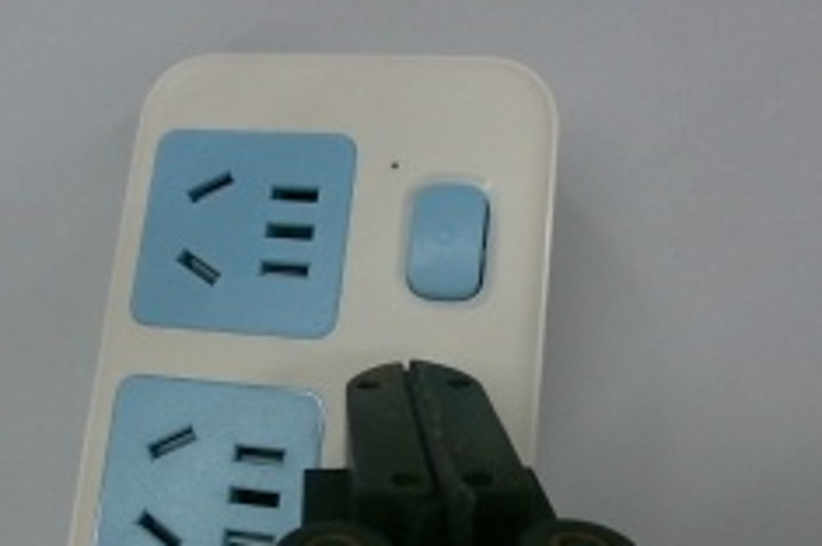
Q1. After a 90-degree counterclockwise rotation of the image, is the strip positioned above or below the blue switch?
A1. Below.

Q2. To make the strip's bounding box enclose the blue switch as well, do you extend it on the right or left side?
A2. Right.

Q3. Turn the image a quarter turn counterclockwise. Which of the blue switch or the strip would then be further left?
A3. The blue switch.

